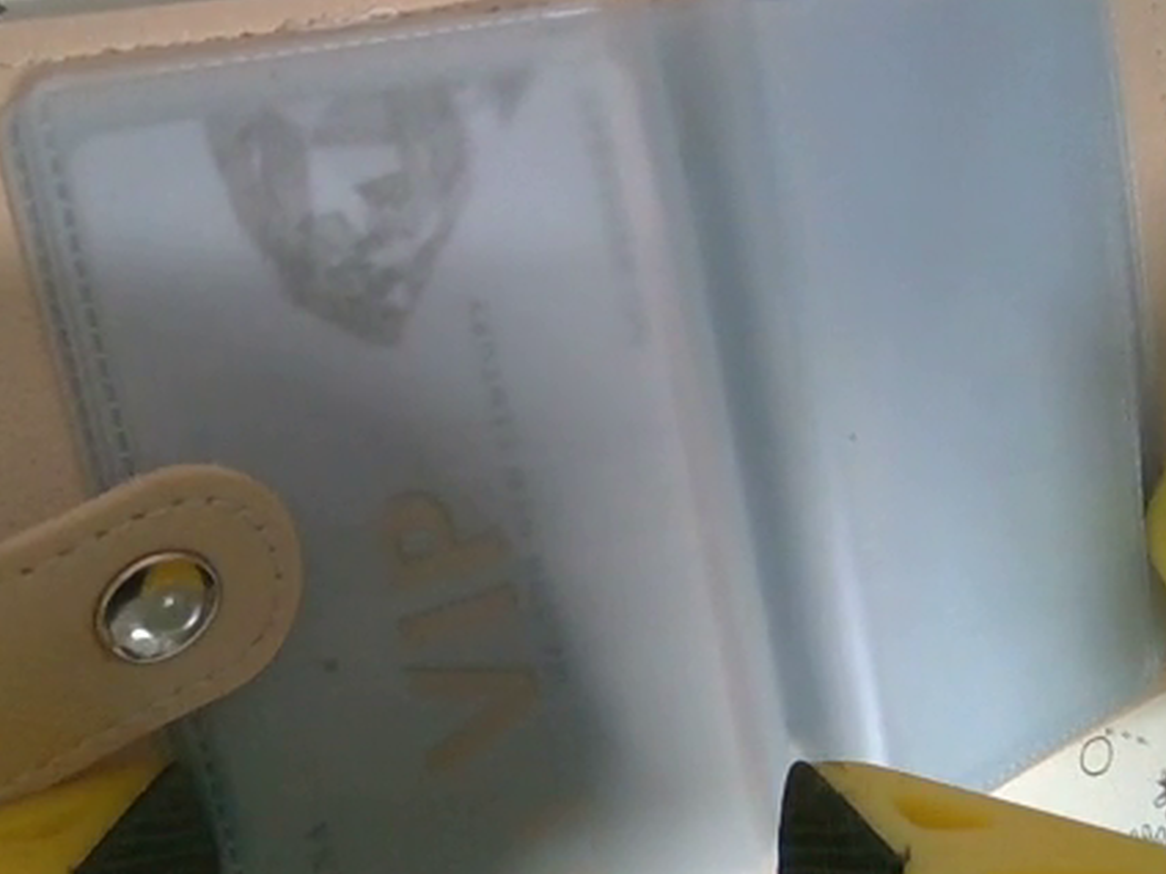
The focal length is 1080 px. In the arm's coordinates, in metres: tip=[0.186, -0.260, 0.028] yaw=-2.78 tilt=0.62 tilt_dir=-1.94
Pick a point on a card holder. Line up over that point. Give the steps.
Card holder: at (675, 358)
Where the gripper would land: (447, 783)
Error right in the picture ≈ 0.025 m
Error up in the picture ≈ 0.041 m
Picture right, in the arm's axes = (cos(yaw), sin(yaw)) = (cos(-2.78), sin(-2.78)) = (-0.935, -0.354)
Picture up, in the arm's axes = (-sin(yaw), cos(yaw)) = (0.354, -0.935)
Move = error right * picture right + error up * picture up = 0.025 * (-0.935, -0.354) + 0.041 * (0.354, -0.935) = (-0.009, -0.047) m
New position = tip + move = (0.186, -0.260) + (-0.009, -0.047) = (0.177, -0.307) m
Distance to move = sqrt((-0.009)^2 + (-0.047)^2) = 0.048 m
Lined up before moving (within 0.02 m)? 0.048 >= 0.02, so no
